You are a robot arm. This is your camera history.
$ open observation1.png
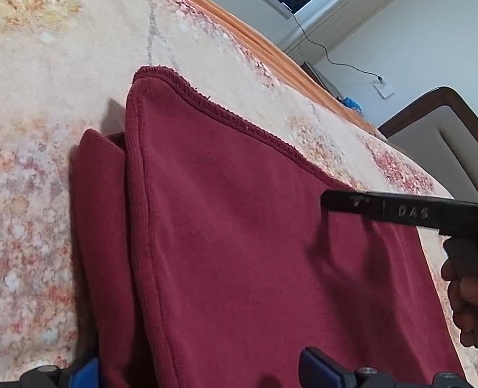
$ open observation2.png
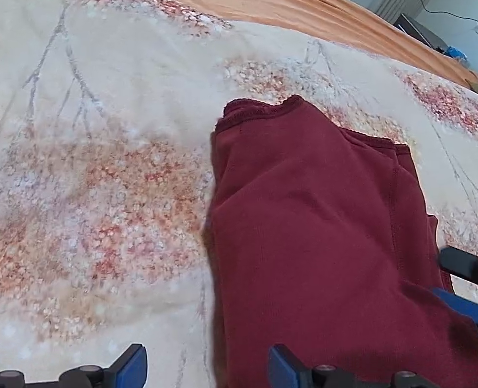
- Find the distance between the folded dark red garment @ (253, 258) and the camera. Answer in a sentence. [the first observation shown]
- I'd estimate 18.9 cm.
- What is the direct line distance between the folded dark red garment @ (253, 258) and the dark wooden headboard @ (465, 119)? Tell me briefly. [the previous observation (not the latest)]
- Roughly 201.8 cm.
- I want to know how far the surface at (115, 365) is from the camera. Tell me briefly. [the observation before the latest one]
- 10.8 cm, roughly.
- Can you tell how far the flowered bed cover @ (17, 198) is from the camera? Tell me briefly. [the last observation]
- Maybe 22.5 cm.
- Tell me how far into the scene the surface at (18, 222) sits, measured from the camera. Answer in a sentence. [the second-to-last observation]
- It's roughly 11.0 cm from the lens.
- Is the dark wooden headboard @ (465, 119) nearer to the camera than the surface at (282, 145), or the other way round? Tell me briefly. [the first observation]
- The surface at (282, 145).
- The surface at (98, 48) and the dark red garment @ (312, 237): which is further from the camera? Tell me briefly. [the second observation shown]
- The surface at (98, 48).
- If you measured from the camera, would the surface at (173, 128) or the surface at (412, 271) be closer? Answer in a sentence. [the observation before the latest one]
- Pretty sure it's the surface at (173, 128).
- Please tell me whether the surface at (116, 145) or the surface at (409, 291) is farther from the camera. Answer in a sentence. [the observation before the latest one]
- The surface at (409, 291) is the more distant one.
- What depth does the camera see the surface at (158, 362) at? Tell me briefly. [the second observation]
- 20.3 cm or so.
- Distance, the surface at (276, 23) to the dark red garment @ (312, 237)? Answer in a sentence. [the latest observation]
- I'd say 71.4 cm.
